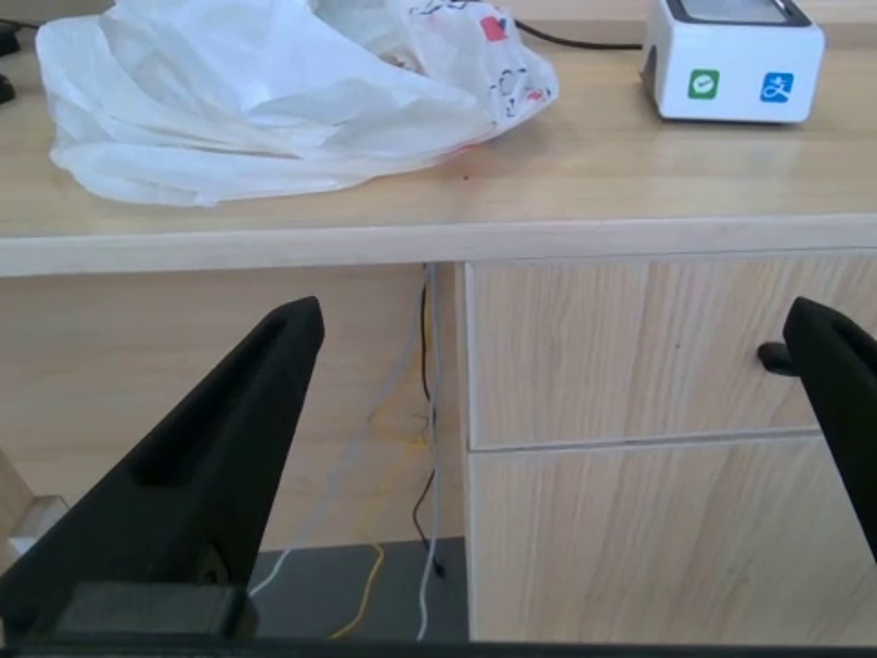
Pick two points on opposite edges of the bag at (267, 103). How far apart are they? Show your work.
Actual span ≈ 27.7 cm
Edge pixels: (50, 103), (549, 103)
Apparent span = 549 - 50 = 499 px
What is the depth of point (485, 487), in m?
0.417
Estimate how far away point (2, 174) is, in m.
0.330
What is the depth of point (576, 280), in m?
0.312
